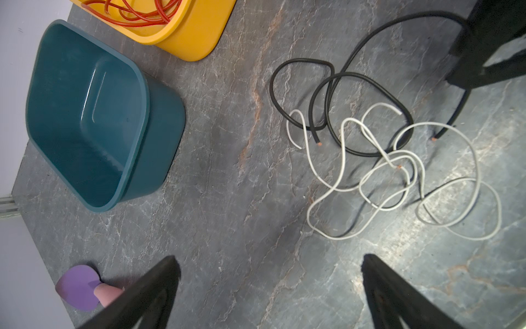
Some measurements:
The range from the camera to the teal bin at (x=105, y=117) is 30.5 centimeters.
Compared with the fingertips, the teal bin at (x=105, y=117) sits off to the side by 26.3 centimeters left.
In the left-right direction, the yellow bin at (x=189, y=37) is displaced from the claw by 7.6 centimeters left.
